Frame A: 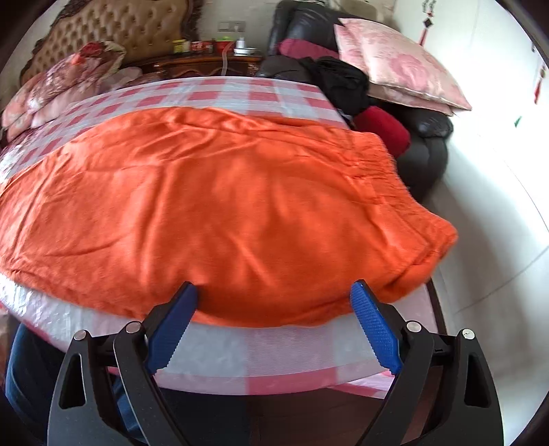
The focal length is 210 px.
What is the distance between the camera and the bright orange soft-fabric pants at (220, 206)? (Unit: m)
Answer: Maybe 0.143 m.
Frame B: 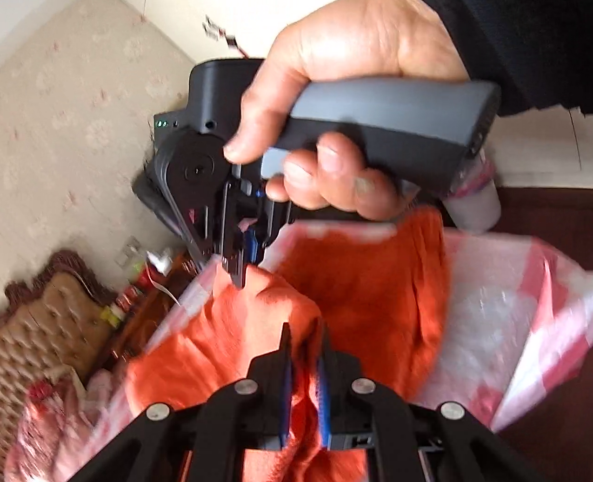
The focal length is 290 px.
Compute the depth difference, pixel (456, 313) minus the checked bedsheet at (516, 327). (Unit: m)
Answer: My estimate is 0.030 m.
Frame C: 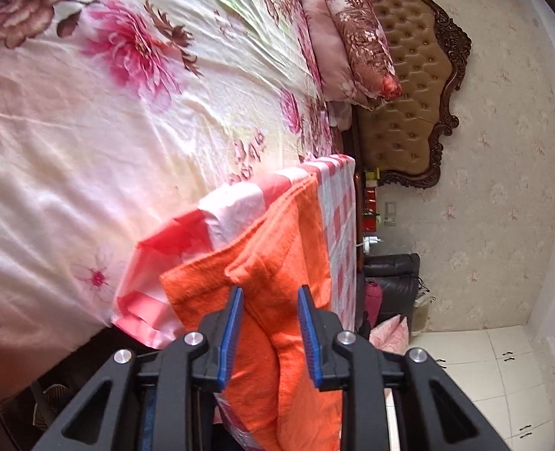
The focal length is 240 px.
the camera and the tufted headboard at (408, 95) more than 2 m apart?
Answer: No
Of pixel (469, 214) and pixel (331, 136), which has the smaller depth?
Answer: Pixel (331, 136) is nearer the lens.
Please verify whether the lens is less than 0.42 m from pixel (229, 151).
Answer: Yes
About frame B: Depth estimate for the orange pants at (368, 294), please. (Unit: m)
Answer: Roughly 0.167 m from the viewpoint.
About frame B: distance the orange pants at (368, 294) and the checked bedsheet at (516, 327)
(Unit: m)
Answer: Roughly 0.092 m.
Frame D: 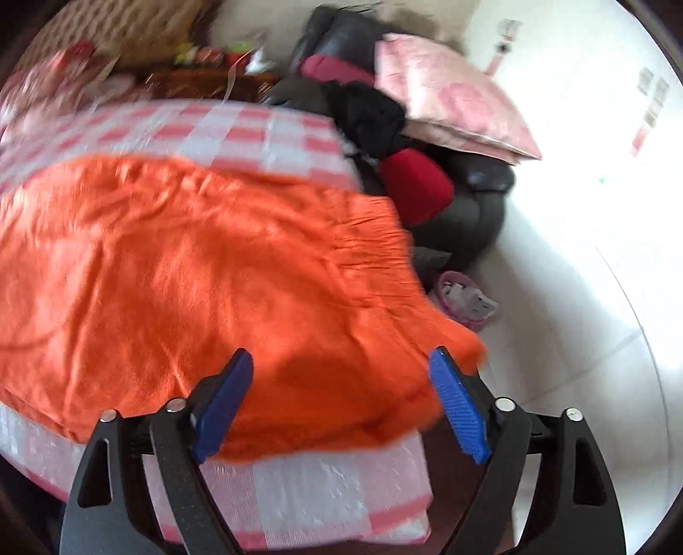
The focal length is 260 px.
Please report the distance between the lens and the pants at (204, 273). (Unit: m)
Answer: 0.136 m.
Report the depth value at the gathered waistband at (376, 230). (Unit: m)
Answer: Estimated at 0.205 m.
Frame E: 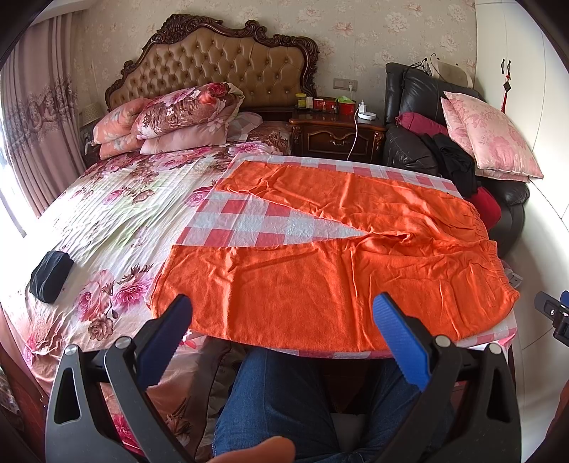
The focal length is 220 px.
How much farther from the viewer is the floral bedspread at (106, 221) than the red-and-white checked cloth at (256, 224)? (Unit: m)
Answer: 0.250 m more distance.
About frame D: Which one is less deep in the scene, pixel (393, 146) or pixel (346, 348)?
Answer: Pixel (346, 348), by the look of it.
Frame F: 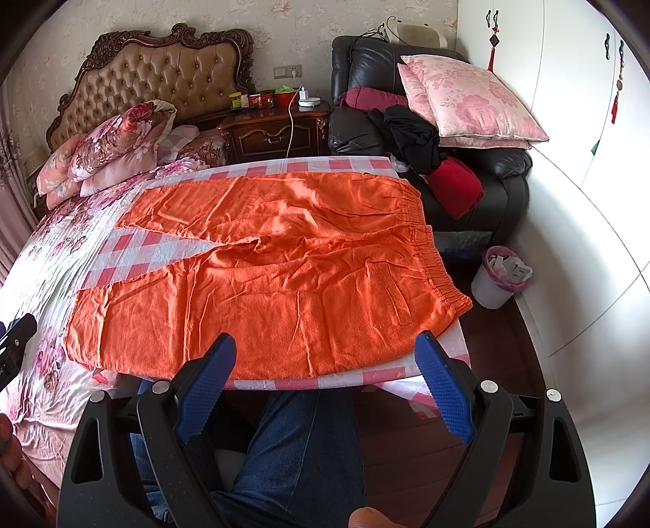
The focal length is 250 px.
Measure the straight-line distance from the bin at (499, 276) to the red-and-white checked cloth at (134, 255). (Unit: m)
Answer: I'd say 1.212 m.
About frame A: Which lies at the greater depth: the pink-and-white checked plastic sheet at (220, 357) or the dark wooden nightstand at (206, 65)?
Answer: The dark wooden nightstand is the farther one.
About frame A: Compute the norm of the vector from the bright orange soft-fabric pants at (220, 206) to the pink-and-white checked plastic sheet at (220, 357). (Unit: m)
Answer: About 0.099 m apart.
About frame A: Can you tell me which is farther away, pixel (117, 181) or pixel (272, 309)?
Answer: Pixel (117, 181) is further away.
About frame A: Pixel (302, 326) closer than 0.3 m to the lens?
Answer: Yes
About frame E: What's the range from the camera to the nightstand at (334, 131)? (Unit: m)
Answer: 1.149 m or so.
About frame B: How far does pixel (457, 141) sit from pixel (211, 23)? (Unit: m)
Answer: Just about 1.625 m.
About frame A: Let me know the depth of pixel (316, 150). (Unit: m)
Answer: The depth is 0.183 m.
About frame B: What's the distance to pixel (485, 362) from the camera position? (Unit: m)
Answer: 0.114 m or so.
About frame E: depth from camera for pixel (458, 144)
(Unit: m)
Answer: Around 0.784 m.
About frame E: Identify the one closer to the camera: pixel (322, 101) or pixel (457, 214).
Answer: The closer one is pixel (457, 214).
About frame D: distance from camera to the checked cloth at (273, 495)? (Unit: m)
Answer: Approximately 0.096 m.
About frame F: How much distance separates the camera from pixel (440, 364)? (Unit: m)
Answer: Around 0.084 m.
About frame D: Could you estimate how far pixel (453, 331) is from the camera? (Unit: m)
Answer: About 0.173 m from the camera.
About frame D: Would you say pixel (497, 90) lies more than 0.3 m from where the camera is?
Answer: Yes
